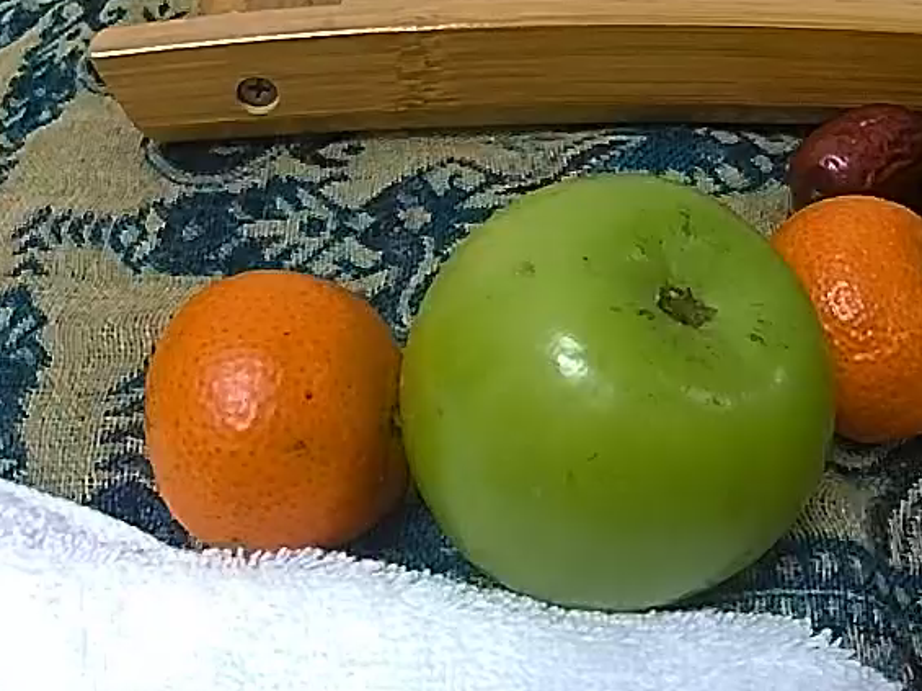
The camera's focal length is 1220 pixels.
Query: The green apple: how wide? A rough figure will do.
Result: 56 millimetres
Query: Depth to the green apple, please. A rough figure will do.
Result: 144 millimetres
